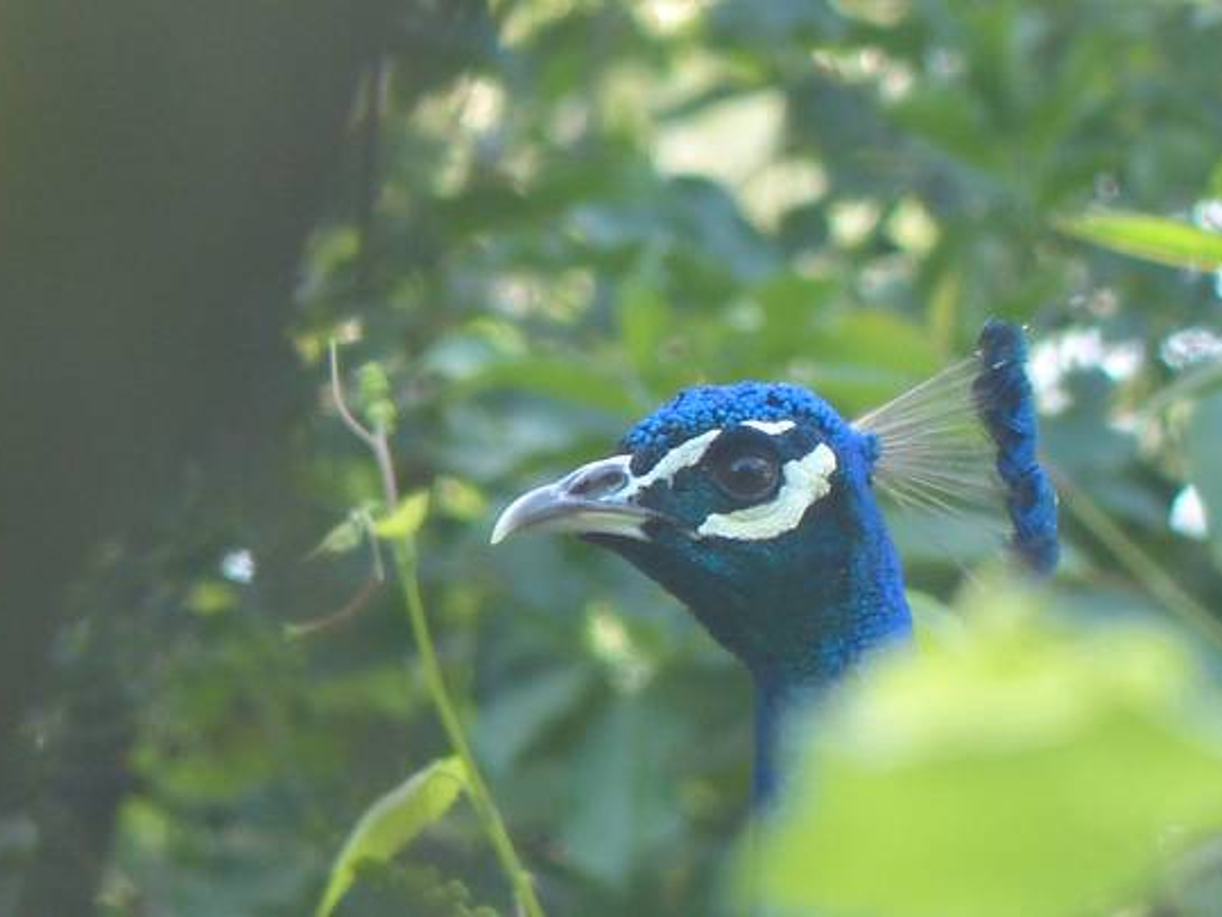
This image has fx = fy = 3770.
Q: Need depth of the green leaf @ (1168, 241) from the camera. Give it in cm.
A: Looks like 83.1 cm.
